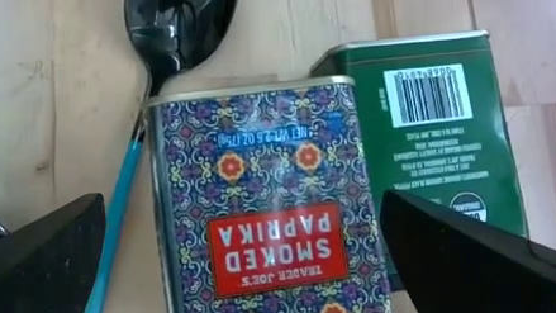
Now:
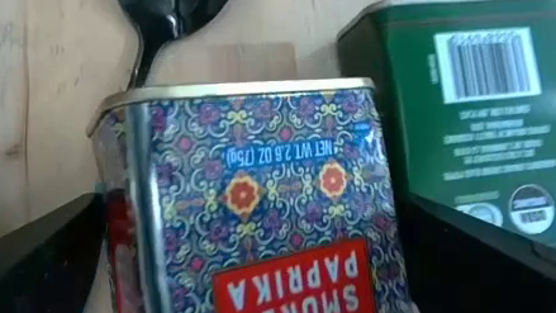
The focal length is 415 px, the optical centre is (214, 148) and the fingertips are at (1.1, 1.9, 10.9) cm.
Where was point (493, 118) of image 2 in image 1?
[433, 138]
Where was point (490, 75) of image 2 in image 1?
[430, 103]
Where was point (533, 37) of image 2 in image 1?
[465, 72]
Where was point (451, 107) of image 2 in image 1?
[399, 130]
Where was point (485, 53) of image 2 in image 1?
[425, 86]
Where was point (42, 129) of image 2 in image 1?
[66, 149]
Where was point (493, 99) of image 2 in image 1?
[433, 123]
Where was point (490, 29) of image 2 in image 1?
[429, 66]
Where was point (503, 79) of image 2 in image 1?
[441, 106]
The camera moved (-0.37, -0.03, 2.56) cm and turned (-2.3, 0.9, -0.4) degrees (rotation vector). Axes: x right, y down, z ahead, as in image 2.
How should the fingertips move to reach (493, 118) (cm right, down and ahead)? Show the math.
Same point in image 1: (433, 138)
Lens distortion: small
With the camera's turn undone = (433, 138) rotated by (2.3, -0.9, 0.4) degrees = (425, 123)
Disparity in x = 425 − 493 = -68 px
Pixels from centre = 425 − 214 = 211 px
Depth = (focal length × move right − pixels from centre × move ahead) / disparity = (415 × (-0.37) − 211 × 2.56) / (-68) = (-153.55 − 540.16) / (-68) = -693.71 / (-68) = 10.2 cm
Right of the camera = (x − centre x) × depth / focal length = (493 − 214) × 10.2 / 415 = 6.9 cm
Down from the camera = (y − centre y) × depth / focal length = (118 − 148) × 10.2 / 415 = -0.7 cm
Offset = (right, down, depth) − fingertips = (6.9, -0.7, 10.2) − (1.1, 1.9, 10.9) = (5.8, -2.6, -0.7) cm
Between the fingers? no
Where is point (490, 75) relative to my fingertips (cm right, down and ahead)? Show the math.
Same point in image 1: (430, 103)
Lens distortion: small
With the camera's turn undone = (430, 103) rotated by (2.3, -0.9, 0.4) degrees = (423, 88)
Disparity in x = 423 − 490 = -67 px
Pixels from centre = 423 − 214 = 209 px
Depth = (focal length × move right − pixels from centre × move ahead) / disparity = (415 × (-0.37) − 209 × 2.56) / (-67) = (-153.55 − 535.04) / (-67) = -688.59 / (-67) = 10.3 cm
Right of the camera = (x − centre x) × depth / focal length = (490 − 214) × 10.3 / 415 = 6.9 cm
Down from the camera = (y − centre y) × depth / focal length = (75 − 148) × 10.3 / 415 = -1.8 cm
Offset = (right, down, depth) − fingertips = (6.9, -1.8, 10.3) − (1.1, 1.9, 10.9) = (5.8, -3.7, -0.6) cm
Between the fingers? no
